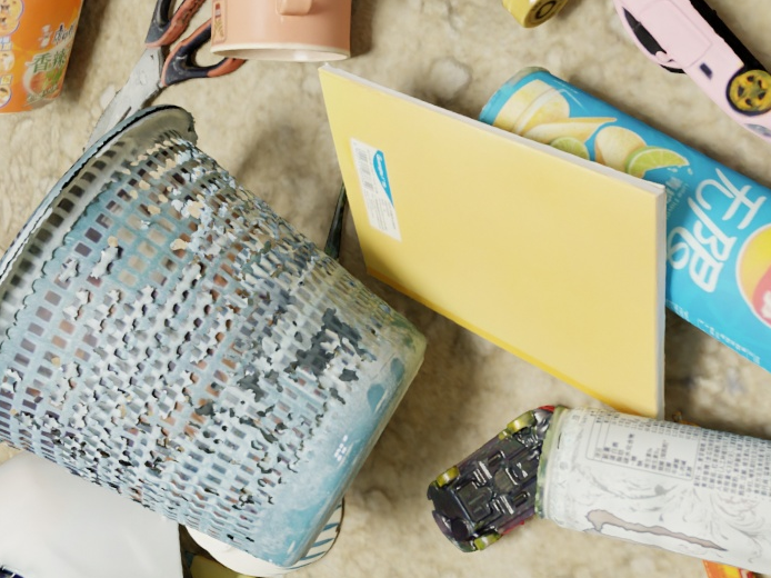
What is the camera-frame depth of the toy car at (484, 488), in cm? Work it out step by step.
Edge pixels: (431, 502), (555, 409)
Actual size parallel to the image plane ≈ 8.5 cm
Size in the image = sqrt((555 - 431)^2 + (502 - 409)^2) = 155 px
Focal length ≈ 1020 px
Distance from the camera = focal length * actual size / size in the image = 1020 * 8.5 / 155 = 55.9 cm
